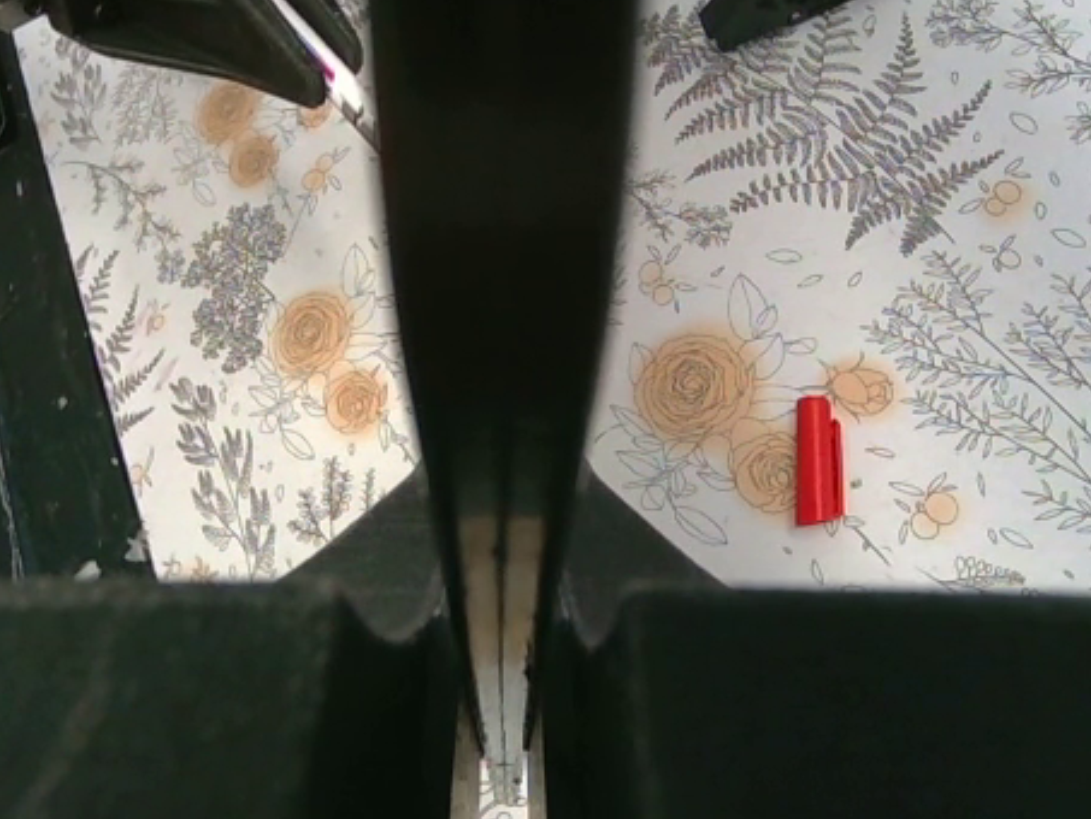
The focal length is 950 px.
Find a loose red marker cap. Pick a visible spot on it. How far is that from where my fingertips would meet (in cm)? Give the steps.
Where the fingertips would meet: pixel (509, 421), depth ≈ 14.9 cm
Loose red marker cap: pixel (817, 458), depth ≈ 30.2 cm
Forward = object depth - fingertip depth = 30.2 - 14.9 = 15.3 cm
Right of the fingertips ≈ 9.7 cm
Down from the fingertips ≈ 3.2 cm
Total distance = √(forward² + right² + down²) = √(15.3² + 9.7² + 3.2²) = 18.4 cm
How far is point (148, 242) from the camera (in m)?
0.475
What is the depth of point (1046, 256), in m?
0.304
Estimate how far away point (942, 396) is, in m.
0.302
